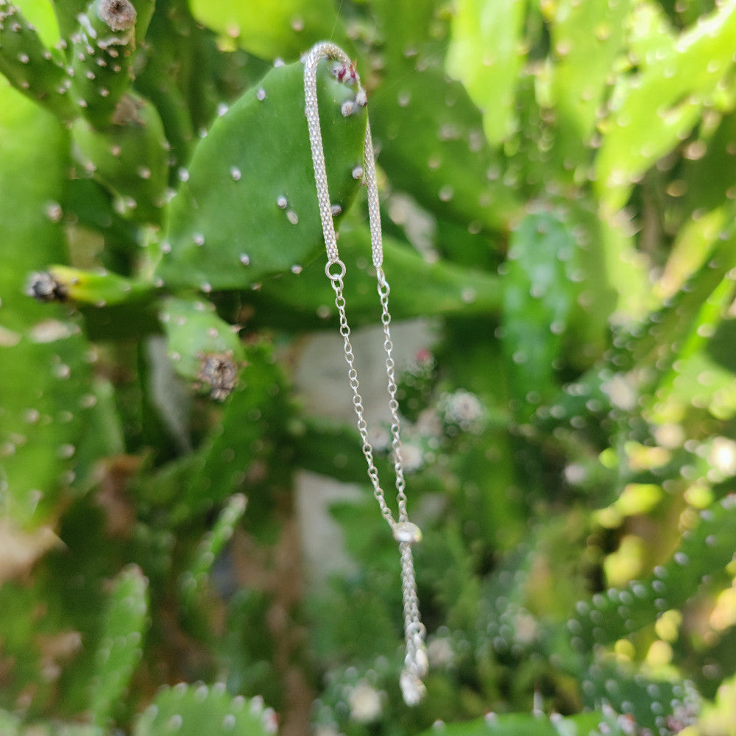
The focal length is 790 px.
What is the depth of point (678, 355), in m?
0.203
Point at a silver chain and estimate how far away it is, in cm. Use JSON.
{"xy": [334, 274], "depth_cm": 17.2}
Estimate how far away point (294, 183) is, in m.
0.145
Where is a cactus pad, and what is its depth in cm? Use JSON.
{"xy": [260, 185], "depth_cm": 14.9}
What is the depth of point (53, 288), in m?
0.156
